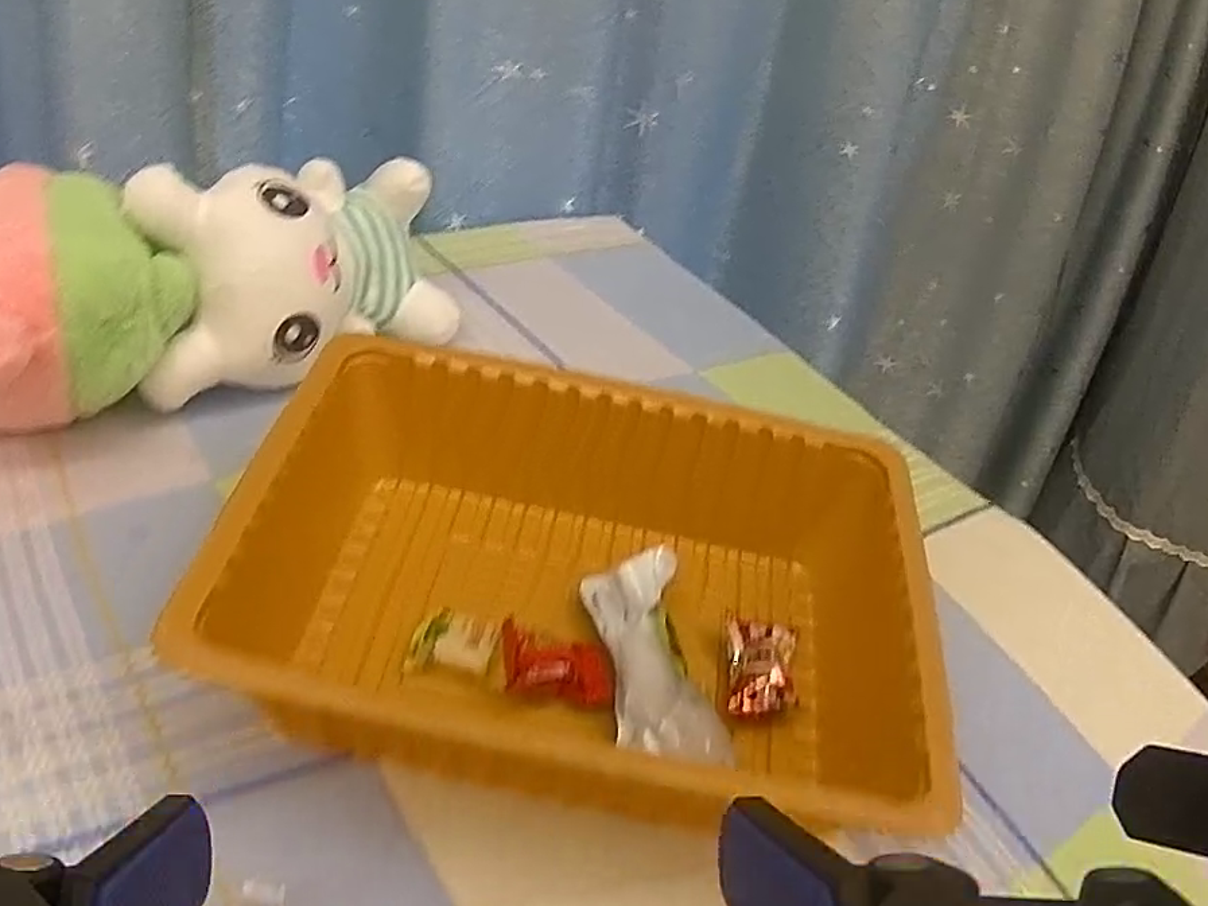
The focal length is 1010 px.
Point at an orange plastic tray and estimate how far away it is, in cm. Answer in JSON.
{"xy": [412, 485], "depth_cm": 48.8}
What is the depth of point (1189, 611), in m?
1.242
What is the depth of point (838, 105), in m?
0.853
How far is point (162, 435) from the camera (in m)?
0.514
